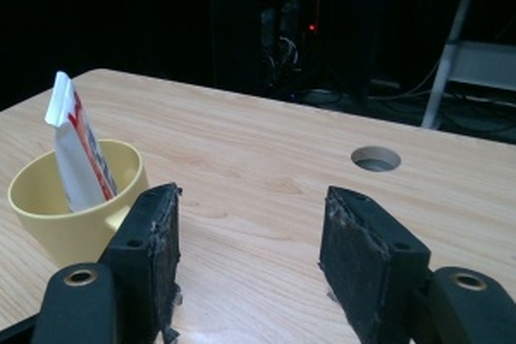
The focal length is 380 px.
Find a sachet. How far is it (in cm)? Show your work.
Position in the image: (79, 155)
Endpoints: (55, 83), (96, 205)
Apparent size = sqrt((96 - 55)^2 + (205 - 83)^2) = 129 px
Actual size: about 6.8 cm
Depth = focal length * actual size / apparent size = 380 * 6.8 / 129 = 20.0 cm
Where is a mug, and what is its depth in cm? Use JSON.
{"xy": [62, 234], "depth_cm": 21.5}
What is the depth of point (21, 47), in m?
0.977
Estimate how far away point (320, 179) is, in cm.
37.4
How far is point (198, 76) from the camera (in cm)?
151.1
